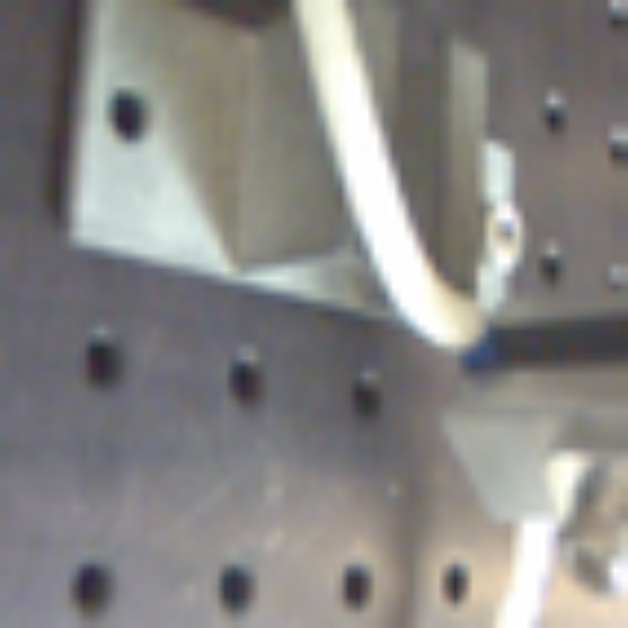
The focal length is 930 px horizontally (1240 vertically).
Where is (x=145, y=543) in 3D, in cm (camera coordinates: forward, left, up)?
(13.0, 2.4, -2.5)

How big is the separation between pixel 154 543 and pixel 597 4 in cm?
13.7

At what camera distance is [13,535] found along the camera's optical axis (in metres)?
0.118

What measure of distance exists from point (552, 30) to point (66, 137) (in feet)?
0.362

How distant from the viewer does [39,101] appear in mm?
123

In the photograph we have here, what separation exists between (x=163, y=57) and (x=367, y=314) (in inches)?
1.90

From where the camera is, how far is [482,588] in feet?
0.565

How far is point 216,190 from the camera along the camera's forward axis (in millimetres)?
136

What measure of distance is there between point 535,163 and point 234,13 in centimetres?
7.2

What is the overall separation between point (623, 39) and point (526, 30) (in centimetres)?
3.7

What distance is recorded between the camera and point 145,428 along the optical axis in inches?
5.16

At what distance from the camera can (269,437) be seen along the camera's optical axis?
0.472 feet

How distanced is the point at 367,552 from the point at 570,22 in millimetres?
100

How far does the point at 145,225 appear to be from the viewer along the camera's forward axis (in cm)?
12.8

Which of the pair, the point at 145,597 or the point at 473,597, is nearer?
the point at 145,597

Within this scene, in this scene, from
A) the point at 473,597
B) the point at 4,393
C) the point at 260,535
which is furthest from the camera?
the point at 473,597

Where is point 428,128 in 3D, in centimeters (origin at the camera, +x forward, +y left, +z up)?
(13.3, -1.7, 2.0)

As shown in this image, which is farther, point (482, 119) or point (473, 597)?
point (473, 597)

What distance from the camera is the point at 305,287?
14.7cm

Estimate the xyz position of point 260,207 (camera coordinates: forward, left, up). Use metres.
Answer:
(0.133, 0.008, 0.011)

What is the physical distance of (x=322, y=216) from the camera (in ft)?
0.398

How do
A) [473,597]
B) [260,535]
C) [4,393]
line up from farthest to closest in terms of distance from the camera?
[473,597]
[260,535]
[4,393]

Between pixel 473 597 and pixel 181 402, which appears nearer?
pixel 181 402
